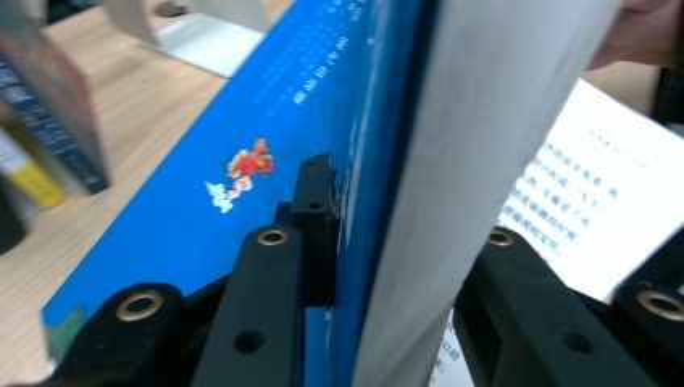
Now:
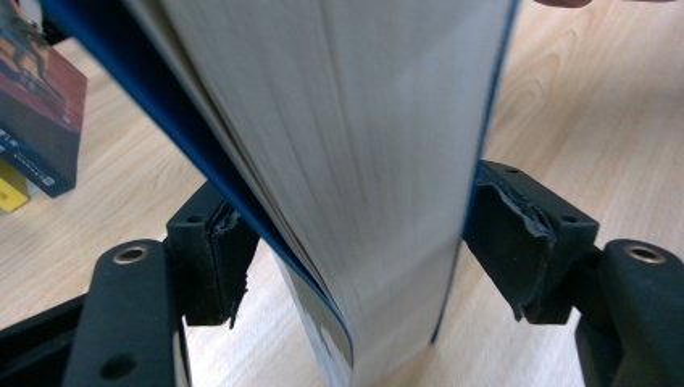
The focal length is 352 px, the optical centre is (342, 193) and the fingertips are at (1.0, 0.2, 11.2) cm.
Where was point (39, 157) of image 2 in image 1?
[89, 157]
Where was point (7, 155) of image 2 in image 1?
[64, 157]
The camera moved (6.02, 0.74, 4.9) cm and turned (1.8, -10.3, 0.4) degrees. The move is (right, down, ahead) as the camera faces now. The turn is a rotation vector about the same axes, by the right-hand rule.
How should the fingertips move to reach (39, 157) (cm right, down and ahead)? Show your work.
Match in image 1: (89, 157)
Lens distortion: small
Without the rotation = (89, 157) rotated by (-1.8, 10.3, -0.4) degrees = (175, 173)
Disparity in x = 175 − 39 = 136 px
Pixels from centre = 175 − 342 = -167 px
Depth = (focal length × move right − pixels from centre × move ahead) / disparity = (352 × 6.02 − (-167) × 4.9) / 136 = (2119.04 − (-818.3)) / 136 = 2937.34 / 136 = 21.6 cm
Right of the camera ≈ -18.8 cm
Down from the camera ≈ -2.3 cm
Offset = (right, down, depth) − fingertips = (-18.8, -2.3, 21.6) − (1.0, 0.2, 11.2) = (-19.8, -2.5, 10.4) cm
Would the fingertips close on that exact spot? no
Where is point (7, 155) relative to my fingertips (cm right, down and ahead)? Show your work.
Match in image 1: (64, 157)
Lens distortion: small
Without the rotation = (64, 157) rotated by (-1.8, 10.3, -0.4) degrees = (155, 173)
Disparity in x = 155 − 7 = 148 px
Pixels from centre = 155 − 342 = -187 px
Depth = (focal length × move right − pixels from centre × move ahead) / disparity = (352 × 6.02 − (-187) × 4.9) / 148 = (2119.04 − (-916.3)) / 148 = 3035.34 / 148 = 20.5 cm
Right of the camera ≈ -19.7 cm
Down from the camera ≈ -2.3 cm
Offset = (right, down, depth) − fingertips = (-19.7, -2.3, 20.5) − (1.0, 0.2, 11.2) = (-20.7, -2.5, 9.3) cm
Would the fingertips close on that exact spot? no
